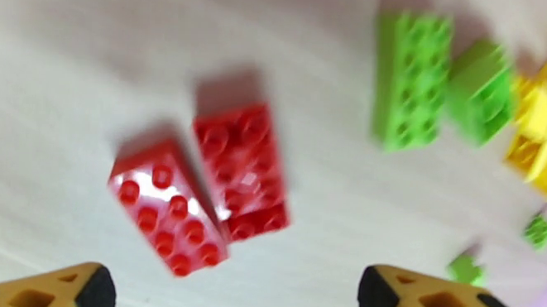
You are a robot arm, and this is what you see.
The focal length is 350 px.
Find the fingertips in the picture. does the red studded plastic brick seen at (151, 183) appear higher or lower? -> higher
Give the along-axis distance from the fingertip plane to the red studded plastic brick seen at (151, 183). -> 0.055 m
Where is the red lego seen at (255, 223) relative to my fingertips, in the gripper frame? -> right by 0.008 m, down by 0.031 m, forward by 0.056 m
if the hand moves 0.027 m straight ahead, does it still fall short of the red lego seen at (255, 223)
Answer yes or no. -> yes
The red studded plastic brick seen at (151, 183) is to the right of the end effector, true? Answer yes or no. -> no
